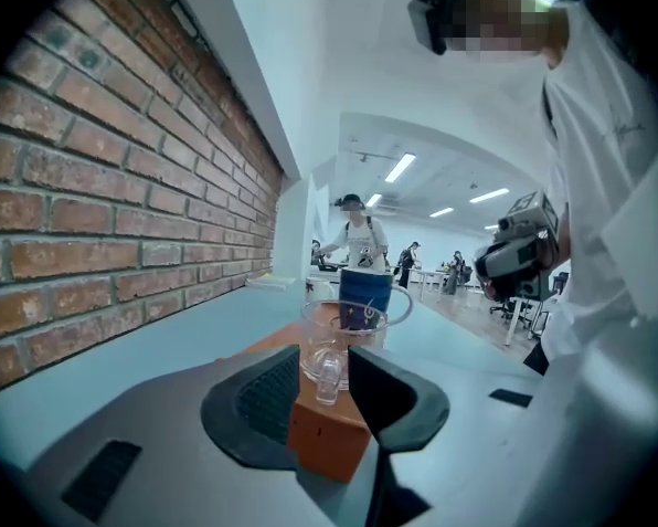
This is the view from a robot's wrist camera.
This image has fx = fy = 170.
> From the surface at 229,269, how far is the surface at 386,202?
Approx. 196.0 inches.
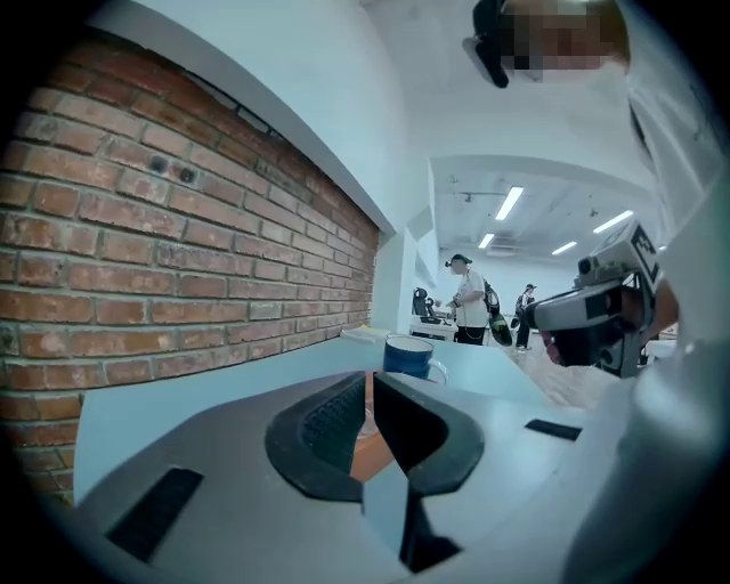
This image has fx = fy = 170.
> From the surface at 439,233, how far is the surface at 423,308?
Approx. 118.9 inches.
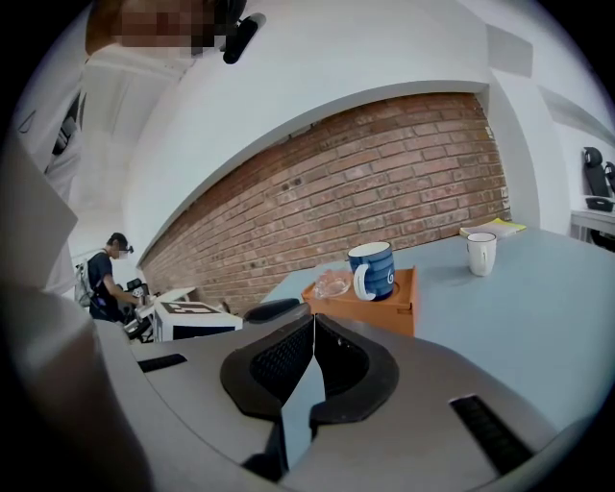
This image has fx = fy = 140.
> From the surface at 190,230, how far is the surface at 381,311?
Approx. 56.8 inches.
